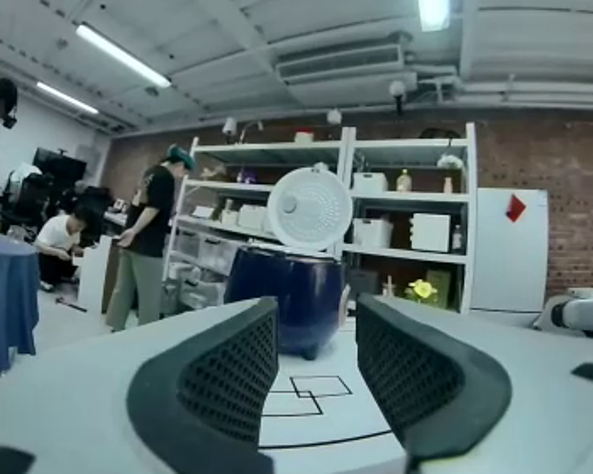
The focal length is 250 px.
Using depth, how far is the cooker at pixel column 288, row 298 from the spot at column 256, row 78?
10.1 ft

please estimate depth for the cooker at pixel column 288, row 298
1.7 ft

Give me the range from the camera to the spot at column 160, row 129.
14.1 ft

